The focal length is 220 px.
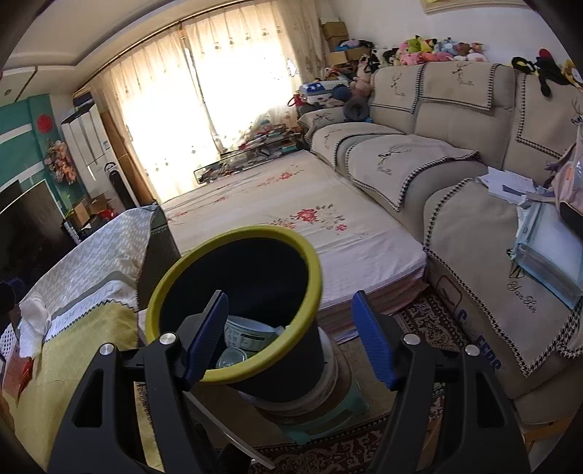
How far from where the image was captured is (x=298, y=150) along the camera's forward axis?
2.379 m

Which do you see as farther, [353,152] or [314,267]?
[353,152]

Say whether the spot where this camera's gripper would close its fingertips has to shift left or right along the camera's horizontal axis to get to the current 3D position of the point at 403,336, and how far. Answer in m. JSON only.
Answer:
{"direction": "right", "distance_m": 0.042}

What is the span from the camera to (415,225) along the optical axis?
0.798 meters

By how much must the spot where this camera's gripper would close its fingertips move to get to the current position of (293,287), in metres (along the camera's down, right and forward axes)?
(0.036, 0.005, 0.196)

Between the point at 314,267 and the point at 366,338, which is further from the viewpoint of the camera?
the point at 314,267

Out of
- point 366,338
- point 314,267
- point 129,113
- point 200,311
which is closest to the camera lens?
point 366,338

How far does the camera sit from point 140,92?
1859 millimetres

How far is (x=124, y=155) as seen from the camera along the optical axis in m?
2.140

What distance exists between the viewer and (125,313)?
0.699 feet

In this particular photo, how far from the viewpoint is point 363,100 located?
1.718m

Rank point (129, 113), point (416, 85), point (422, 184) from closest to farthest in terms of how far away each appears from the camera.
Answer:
point (422, 184) → point (416, 85) → point (129, 113)

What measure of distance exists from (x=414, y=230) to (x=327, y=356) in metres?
0.673

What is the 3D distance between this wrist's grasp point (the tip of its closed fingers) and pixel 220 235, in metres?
0.242

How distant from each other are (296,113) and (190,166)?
4.932ft

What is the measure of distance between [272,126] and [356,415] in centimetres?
278.0

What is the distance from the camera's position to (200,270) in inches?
12.98

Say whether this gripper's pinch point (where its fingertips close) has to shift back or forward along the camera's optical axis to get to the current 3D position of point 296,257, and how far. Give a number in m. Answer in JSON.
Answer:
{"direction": "forward", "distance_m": 0.162}

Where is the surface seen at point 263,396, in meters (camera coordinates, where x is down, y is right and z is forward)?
(0.259, -0.043, 0.300)

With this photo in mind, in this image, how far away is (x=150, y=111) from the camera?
2.045 meters

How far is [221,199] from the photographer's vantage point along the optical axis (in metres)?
1.829

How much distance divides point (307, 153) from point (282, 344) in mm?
2259

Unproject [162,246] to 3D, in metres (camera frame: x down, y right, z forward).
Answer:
(0.021, -0.327, 0.514)

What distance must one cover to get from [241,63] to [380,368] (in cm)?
293.3

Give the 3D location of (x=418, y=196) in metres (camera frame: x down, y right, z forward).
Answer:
(-0.160, 0.488, 0.739)

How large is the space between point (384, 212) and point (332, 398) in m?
0.910

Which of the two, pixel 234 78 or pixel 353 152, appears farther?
pixel 234 78
